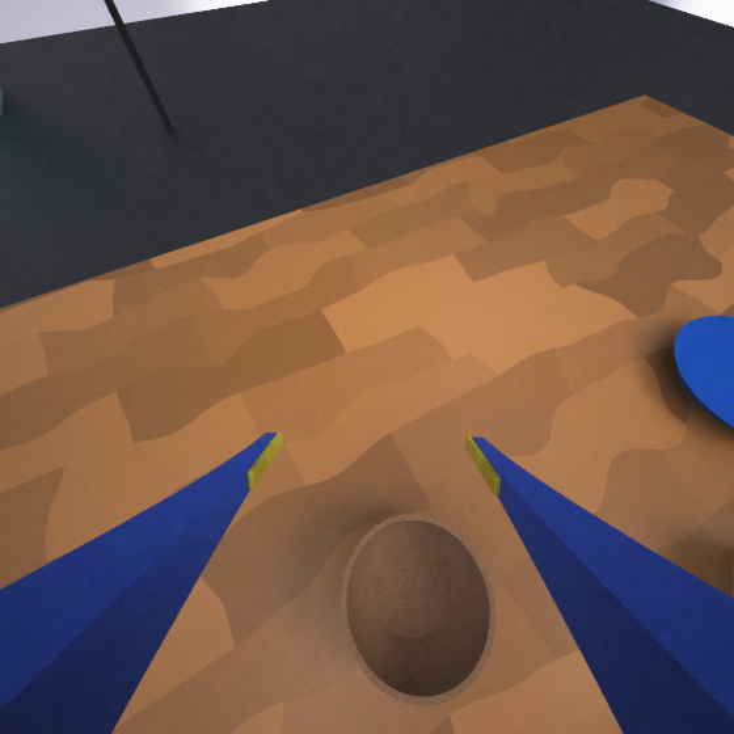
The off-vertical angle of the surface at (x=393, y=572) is 90 deg.
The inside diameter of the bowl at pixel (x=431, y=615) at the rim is 8.3 centimetres.
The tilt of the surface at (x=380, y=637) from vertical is 40 deg.
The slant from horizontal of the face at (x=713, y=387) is 0 deg.
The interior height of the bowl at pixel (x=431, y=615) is 3.4 centimetres.
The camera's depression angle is 61 deg.
